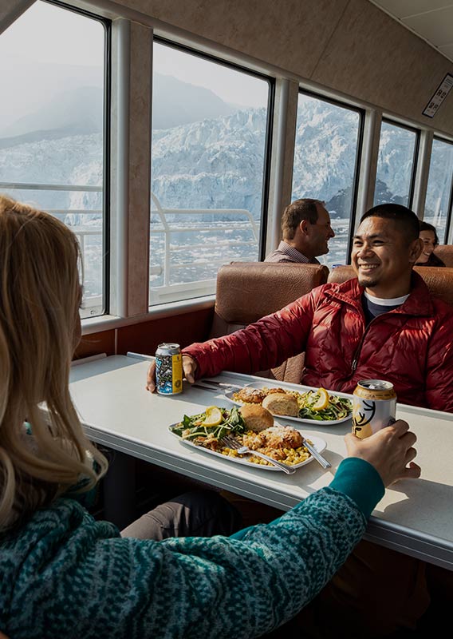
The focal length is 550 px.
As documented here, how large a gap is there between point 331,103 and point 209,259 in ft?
7.38

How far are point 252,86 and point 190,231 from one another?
2257 mm

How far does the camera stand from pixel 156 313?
2984mm

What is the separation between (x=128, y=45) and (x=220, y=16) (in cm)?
66

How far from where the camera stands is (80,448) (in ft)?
2.90

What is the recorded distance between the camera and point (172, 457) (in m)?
1.41

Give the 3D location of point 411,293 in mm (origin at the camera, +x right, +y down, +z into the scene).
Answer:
(722, -101, 2150)

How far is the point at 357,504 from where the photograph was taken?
1.04 meters

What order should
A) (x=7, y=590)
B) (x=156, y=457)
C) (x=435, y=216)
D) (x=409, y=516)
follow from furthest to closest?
1. (x=435, y=216)
2. (x=156, y=457)
3. (x=409, y=516)
4. (x=7, y=590)

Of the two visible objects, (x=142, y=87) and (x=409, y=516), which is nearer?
(x=409, y=516)

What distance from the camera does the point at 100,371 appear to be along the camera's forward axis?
217 cm

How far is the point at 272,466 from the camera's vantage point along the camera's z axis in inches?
51.7

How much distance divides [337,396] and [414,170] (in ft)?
16.5

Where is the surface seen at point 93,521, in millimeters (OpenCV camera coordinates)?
(-198, 300, 824)

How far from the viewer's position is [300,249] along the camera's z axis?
358 cm

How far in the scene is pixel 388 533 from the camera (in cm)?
111

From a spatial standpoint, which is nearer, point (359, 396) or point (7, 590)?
point (7, 590)

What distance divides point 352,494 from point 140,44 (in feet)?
7.73

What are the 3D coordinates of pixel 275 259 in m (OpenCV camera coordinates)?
(0.30, -0.37, 3.41)

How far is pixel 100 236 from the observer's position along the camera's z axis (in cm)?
283

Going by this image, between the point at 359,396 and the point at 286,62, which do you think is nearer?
the point at 359,396

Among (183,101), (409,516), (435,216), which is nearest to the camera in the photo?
(409,516)

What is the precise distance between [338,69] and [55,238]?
12.5 ft
